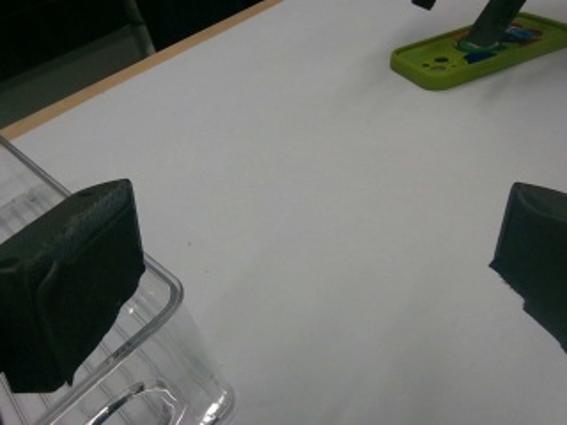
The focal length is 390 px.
[request] How far back from the lens is the point at column 442, row 262?
1) 31.6 centimetres
2) 19.4 centimetres
3) 83.2 centimetres
4) 51.2 centimetres
[reply] 2
[request] Going by depth from the camera, is the point at column 266, row 216 the nearer one relative to the point at column 291, row 399?
1) Yes
2) No
[reply] 2
[request] Camera-to-point at column 282, row 195 range?
1) 14.7 centimetres
2) 25.4 centimetres
[reply] 2
[request] Please report the distance between the lens and the point at column 362, row 25.
1) 27.9 centimetres
2) 46.1 centimetres
[reply] 2
[request] Next: the point at column 511, row 358 or the point at column 325, row 92, which is closer to the camera?
1) the point at column 511, row 358
2) the point at column 325, row 92
[reply] 1
